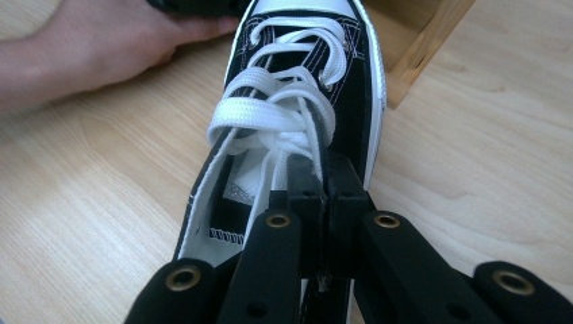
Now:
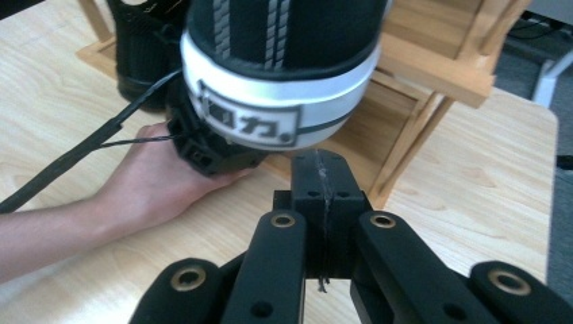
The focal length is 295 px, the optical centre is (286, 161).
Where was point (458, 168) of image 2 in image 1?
[536, 39]
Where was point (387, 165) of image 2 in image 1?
[425, 32]
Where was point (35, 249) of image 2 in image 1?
out of view
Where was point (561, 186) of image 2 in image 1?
out of view
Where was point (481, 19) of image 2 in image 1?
out of view
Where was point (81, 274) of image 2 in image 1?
[45, 140]
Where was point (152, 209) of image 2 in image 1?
[98, 55]
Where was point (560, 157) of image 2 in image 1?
out of view
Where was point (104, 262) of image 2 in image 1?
[69, 129]
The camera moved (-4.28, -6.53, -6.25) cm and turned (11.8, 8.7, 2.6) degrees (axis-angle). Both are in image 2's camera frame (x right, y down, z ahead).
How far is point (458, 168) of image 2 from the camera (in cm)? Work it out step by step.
Match in image 1: (536, 39)
Lens distortion: small
Without the rotation = (536, 39) rotated by (-11.8, -8.7, -2.6) degrees = (452, 106)
Disparity in y = 106 - 168 = -62 px
Pixels from centre = 106 - 161 = -55 px
Depth = (focal length * move down - pixels from centre * move ahead) / disparity = (295 * (-6.53) - (-55) * (-6.25)) / (-62) = (-1926.35 - 343.75) / (-62) = -2270.1 / (-62) = 36.6 cm
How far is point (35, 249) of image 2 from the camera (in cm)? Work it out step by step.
Match in image 1: out of view, so can't triangulate
Estimated depth ≈ 20.6 cm
